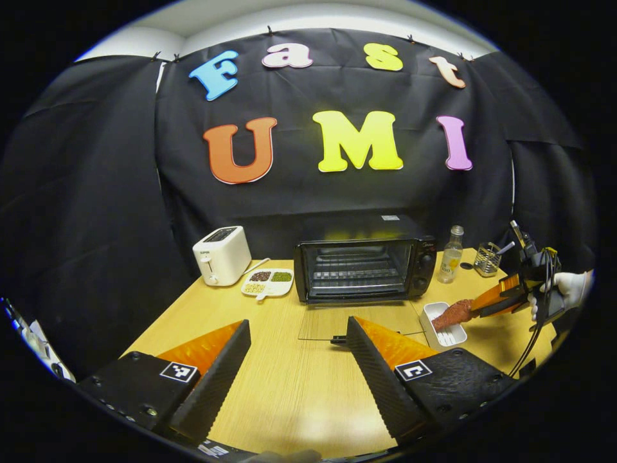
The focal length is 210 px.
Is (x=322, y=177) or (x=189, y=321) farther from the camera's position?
(x=322, y=177)

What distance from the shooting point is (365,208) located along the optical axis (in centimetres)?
76.4

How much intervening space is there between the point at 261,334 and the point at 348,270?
30.3 cm

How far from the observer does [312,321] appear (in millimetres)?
434

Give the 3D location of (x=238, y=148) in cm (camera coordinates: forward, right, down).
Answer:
(70.8, -27.1, -36.8)

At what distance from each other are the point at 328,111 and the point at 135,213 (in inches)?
34.03

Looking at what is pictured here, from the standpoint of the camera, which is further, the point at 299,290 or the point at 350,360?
the point at 299,290

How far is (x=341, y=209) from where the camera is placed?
2.500 feet

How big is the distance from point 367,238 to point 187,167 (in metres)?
0.726

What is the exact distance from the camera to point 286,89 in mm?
637

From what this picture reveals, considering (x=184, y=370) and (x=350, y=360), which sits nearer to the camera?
(x=184, y=370)

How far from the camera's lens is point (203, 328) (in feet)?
1.298

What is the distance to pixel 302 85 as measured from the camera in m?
0.632

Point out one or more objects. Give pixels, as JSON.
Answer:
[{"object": "wire holder", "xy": [488, 258]}]

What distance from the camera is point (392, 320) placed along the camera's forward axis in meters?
0.403

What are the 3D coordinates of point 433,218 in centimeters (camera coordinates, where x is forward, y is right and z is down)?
(76.1, 53.5, -6.3)

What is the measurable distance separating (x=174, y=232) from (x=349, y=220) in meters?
0.723

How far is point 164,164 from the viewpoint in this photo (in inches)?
25.89
